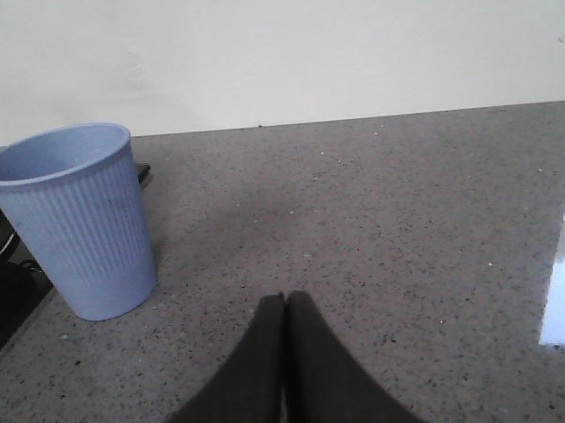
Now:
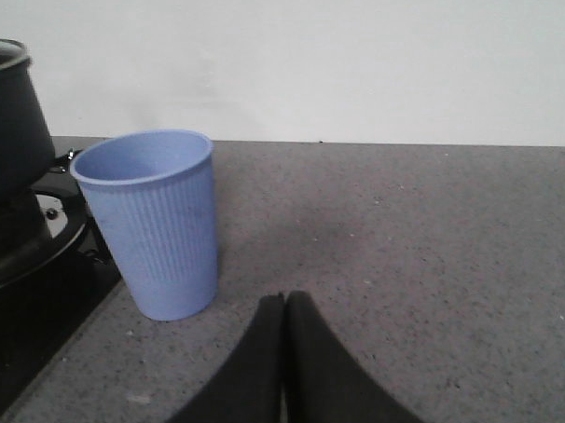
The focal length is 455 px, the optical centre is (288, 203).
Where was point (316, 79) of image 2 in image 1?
[246, 63]
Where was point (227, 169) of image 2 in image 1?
[166, 162]
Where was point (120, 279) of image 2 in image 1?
[51, 283]
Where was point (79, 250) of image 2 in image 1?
[11, 260]
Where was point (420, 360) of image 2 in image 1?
[357, 322]
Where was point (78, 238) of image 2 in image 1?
[8, 248]
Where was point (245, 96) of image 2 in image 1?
[177, 87]
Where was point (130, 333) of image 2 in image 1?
[65, 336]
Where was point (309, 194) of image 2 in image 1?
[248, 178]
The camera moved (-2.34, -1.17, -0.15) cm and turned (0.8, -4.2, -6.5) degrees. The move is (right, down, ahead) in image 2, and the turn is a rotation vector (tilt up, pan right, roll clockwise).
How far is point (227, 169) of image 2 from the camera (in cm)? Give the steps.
Match in image 1: (166, 162)
Lens distortion: small
Corrected for the turn = (166, 162) rotated by (-0.8, 4.2, 6.5) degrees = (206, 158)
Parallax in x = 206 − 227 = -21 px
Pixels from centre = 206 − 288 = -82 px
Depth = (focal length × move right − pixels from centre × move ahead) ÷ parallax = (455 × (-2.34) − (-82) × (-0.15)) ÷ (-21) = (-1064.7 − 12.3) ÷ (-21) = -1077 ÷ (-21) = 51.3 cm
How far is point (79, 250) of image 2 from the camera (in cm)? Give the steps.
Match in image 1: (11, 260)
Lens distortion: small
Corrected for the turn = (11, 260) rotated by (-0.8, 4.2, 6.5) degrees = (50, 235)
Parallax in x = 50 − 79 = -29 px
Pixels from centre = 50 − 288 = -238 px
Depth = (focal length × move right − pixels from centre × move ahead) ÷ parallax = (455 × (-2.34) − (-238) × (-0.15)) ÷ (-29) = (-1064.7 − 35.7) ÷ (-29) = -1100.4 ÷ (-29) = 37.9 cm
